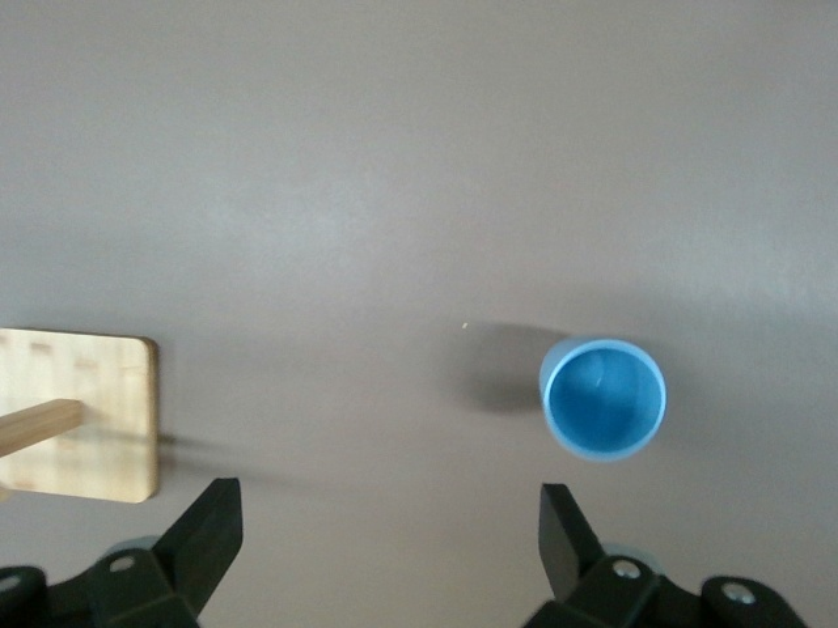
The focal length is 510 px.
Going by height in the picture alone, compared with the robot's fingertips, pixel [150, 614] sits lower.
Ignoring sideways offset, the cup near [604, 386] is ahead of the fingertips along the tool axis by 261 mm.
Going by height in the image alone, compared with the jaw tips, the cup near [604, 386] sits higher.
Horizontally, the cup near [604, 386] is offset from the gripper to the right.
